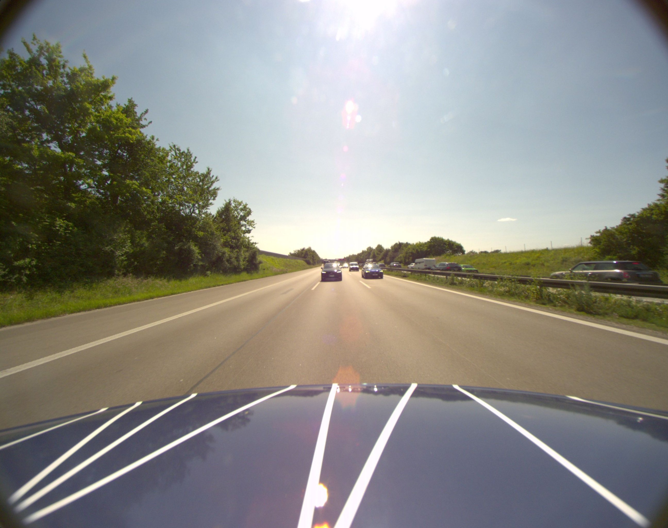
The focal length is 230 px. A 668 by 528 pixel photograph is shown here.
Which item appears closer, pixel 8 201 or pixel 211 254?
pixel 8 201

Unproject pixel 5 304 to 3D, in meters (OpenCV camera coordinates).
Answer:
(-13.18, 1.50, 9.36)

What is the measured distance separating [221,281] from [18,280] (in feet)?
39.4

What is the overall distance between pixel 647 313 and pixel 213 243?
30252mm

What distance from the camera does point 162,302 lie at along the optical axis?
11968mm

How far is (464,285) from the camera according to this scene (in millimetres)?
14028

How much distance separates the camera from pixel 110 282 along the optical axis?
1429cm

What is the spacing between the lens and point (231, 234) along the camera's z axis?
3251cm

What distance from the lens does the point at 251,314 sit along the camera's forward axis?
817 centimetres

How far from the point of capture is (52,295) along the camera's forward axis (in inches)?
439

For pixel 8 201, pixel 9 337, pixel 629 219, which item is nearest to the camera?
pixel 9 337

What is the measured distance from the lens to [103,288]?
533 inches

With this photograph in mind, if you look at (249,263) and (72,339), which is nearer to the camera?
(72,339)

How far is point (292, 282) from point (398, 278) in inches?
389

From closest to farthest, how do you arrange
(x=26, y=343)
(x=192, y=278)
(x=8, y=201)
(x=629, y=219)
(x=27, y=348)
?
(x=27, y=348), (x=26, y=343), (x=8, y=201), (x=192, y=278), (x=629, y=219)

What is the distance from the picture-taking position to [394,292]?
41.0 ft

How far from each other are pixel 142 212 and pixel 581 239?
5116 centimetres

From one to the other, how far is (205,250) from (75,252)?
1323cm

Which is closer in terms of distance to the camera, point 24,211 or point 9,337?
point 9,337

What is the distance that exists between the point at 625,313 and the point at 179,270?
27492 mm

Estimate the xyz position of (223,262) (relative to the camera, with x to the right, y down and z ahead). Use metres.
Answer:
(-14.14, -0.56, 29.60)

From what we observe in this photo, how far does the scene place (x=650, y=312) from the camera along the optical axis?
19.6ft

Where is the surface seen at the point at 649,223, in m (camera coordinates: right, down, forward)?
(33.31, -4.55, 24.89)
